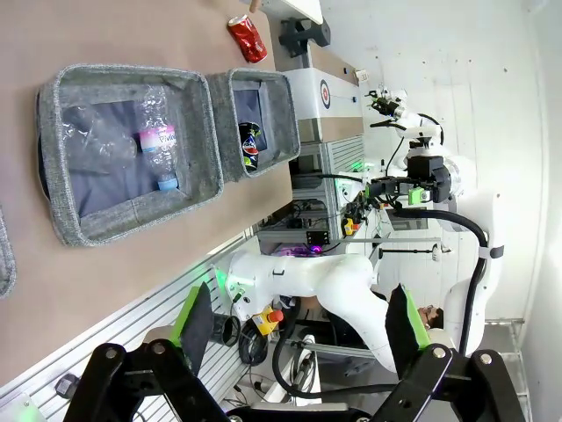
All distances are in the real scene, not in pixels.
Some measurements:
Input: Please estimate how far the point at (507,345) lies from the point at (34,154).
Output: 401.7 cm
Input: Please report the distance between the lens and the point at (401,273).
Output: 331.8 cm
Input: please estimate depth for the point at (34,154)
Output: 31.4 cm
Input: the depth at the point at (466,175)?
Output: 61.5 cm
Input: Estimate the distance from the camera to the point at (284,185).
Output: 95.1 cm
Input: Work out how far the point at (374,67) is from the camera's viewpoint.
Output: 298.3 cm
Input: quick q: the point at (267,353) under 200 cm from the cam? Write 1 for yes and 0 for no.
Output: 1
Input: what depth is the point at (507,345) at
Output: 274.7 cm
